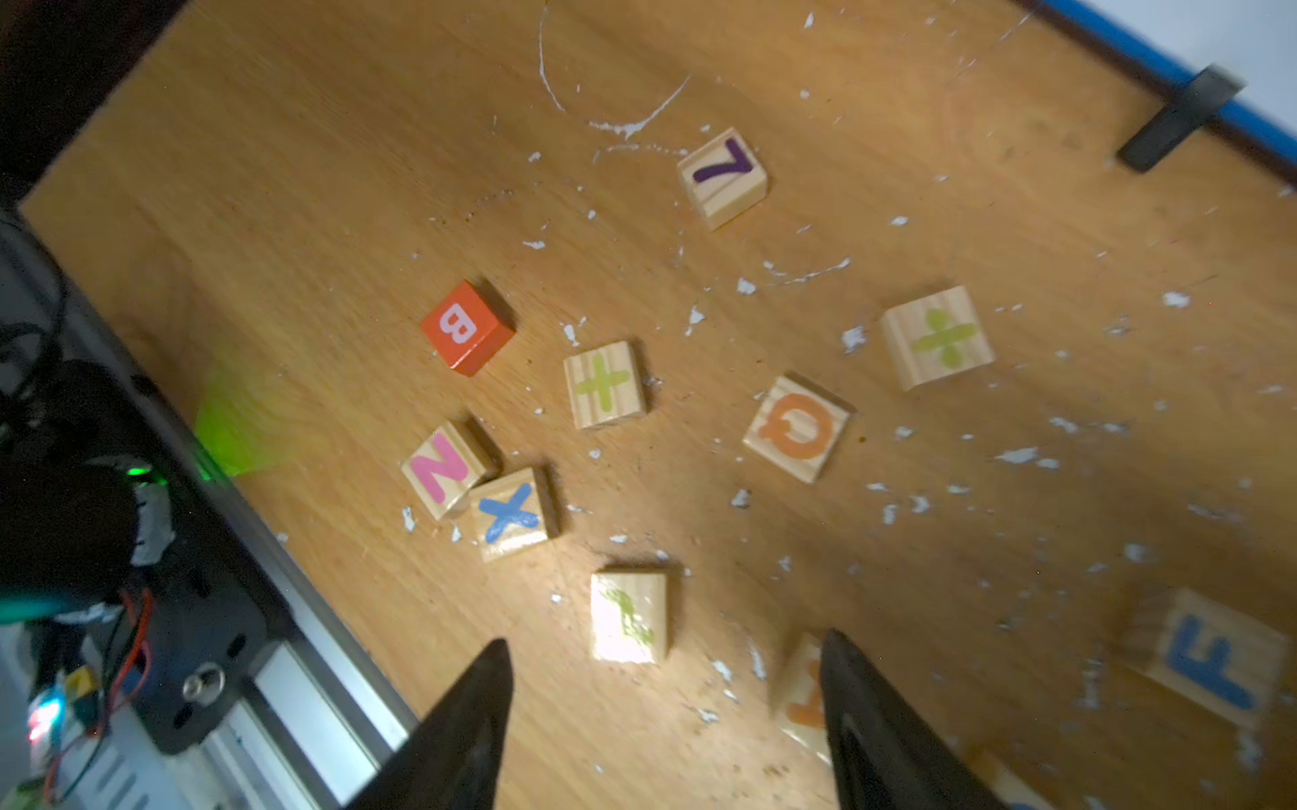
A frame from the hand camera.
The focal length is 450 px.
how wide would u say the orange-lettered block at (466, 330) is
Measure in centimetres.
I'd say 3.2 centimetres.
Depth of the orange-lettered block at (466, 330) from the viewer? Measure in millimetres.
The depth is 203 millimetres.
